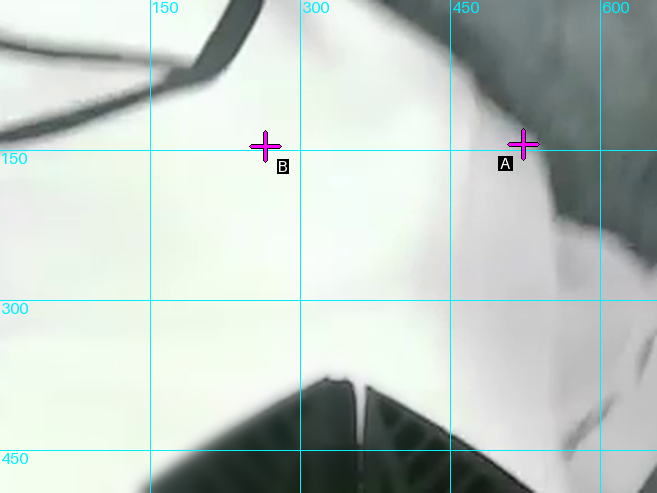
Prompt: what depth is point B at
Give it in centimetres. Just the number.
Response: 18

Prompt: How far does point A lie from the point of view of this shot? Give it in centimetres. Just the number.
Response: 18

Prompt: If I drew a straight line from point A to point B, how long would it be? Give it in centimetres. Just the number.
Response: 5

